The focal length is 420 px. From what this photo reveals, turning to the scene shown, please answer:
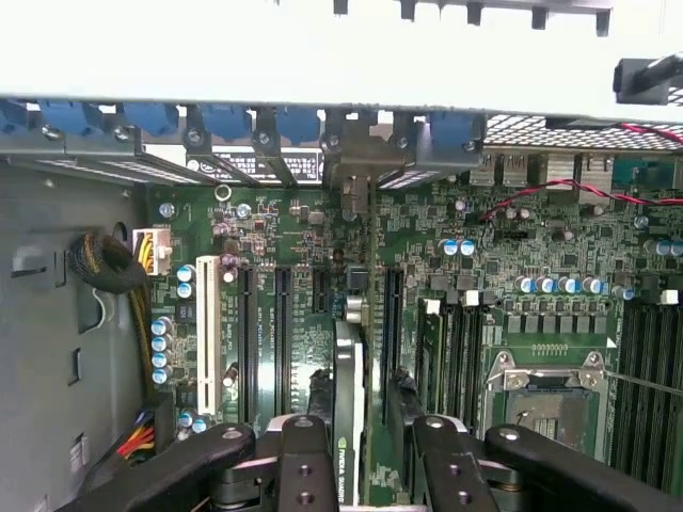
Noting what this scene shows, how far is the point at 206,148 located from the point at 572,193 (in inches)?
7.25

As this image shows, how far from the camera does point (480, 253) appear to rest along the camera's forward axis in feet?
0.786

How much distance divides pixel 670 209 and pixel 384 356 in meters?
0.188

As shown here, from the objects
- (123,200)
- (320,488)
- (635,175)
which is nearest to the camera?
(320,488)

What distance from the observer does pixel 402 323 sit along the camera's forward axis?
0.788 feet

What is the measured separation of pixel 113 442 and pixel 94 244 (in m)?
0.105

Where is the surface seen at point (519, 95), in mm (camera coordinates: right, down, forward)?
(36, -33, 84)

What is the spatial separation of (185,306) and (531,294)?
0.645ft

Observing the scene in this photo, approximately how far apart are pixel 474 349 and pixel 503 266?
0.166 ft

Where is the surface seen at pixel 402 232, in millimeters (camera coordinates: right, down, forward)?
(35, -16, 237)

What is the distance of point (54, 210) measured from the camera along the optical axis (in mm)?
160

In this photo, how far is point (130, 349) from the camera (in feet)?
0.737

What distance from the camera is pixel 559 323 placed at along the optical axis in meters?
0.241

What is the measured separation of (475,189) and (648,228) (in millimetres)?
107

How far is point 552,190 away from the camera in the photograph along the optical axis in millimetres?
219

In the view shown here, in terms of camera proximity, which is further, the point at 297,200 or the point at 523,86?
the point at 297,200

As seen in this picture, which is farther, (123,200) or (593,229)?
(593,229)

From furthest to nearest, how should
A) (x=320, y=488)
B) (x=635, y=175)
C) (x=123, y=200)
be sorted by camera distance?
(x=635, y=175) → (x=123, y=200) → (x=320, y=488)

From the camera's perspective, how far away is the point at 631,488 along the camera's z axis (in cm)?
7.9

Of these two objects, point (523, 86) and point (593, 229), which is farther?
point (593, 229)

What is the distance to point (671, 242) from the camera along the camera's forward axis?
244mm

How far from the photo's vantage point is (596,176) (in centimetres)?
20.9

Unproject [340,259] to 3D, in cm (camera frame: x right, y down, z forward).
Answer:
(0.0, -0.1, 23.6)
